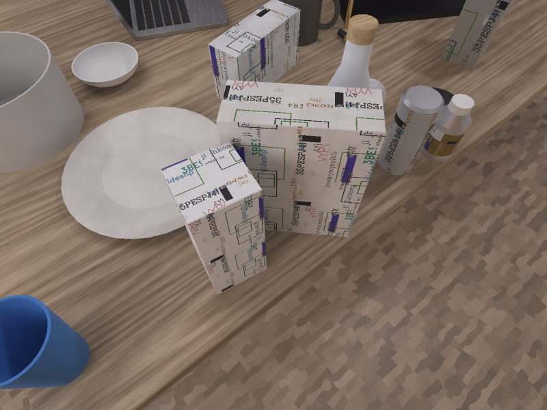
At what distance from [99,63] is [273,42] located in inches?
13.98

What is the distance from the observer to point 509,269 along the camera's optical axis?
1.390 metres

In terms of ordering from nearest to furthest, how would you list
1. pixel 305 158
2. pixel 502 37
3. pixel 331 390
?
pixel 305 158
pixel 502 37
pixel 331 390

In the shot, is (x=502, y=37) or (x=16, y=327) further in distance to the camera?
(x=502, y=37)

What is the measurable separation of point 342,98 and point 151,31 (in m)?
0.578

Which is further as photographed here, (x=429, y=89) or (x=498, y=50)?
(x=498, y=50)

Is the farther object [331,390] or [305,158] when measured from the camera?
[331,390]

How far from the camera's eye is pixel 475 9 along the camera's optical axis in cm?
61.3

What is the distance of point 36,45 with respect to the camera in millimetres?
570

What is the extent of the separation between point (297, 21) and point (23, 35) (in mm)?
449

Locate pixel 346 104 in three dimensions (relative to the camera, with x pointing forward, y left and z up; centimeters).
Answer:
(33.9, -7.0, 9.6)

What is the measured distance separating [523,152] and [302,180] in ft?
5.882

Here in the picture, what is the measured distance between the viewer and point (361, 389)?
3.827 ft

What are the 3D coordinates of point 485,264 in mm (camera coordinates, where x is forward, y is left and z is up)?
(1401, -842, -238)

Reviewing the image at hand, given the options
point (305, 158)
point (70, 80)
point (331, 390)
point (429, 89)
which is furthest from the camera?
point (331, 390)

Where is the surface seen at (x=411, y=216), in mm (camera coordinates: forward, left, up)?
(1524, -596, -49)

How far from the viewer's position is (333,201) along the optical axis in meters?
0.420

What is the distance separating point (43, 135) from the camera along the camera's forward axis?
1.765 ft

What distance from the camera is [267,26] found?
0.584 m

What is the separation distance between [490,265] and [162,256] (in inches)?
54.36

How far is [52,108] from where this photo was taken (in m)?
0.534

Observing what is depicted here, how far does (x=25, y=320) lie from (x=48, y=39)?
2.112 feet

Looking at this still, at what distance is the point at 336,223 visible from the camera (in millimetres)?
464
